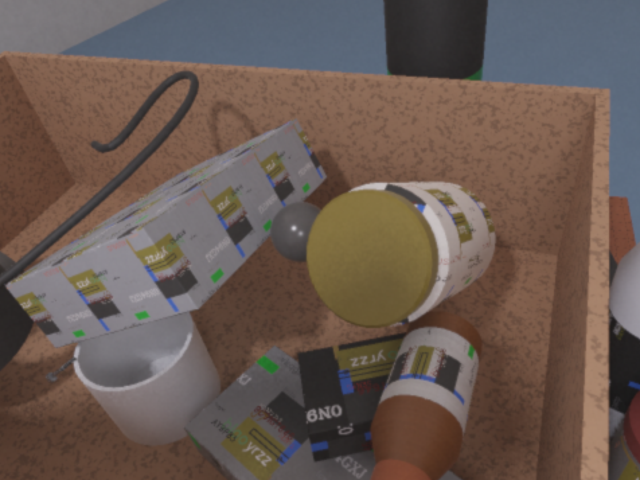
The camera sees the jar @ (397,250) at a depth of 284 millimetres.
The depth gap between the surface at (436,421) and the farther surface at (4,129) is 346 millimetres.
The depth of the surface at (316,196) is 566 millimetres.
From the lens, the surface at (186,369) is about 385 millimetres away.
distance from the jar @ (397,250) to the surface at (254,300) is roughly 255 millimetres
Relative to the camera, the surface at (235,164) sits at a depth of 374 millimetres.
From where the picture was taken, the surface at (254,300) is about 511 millimetres away.
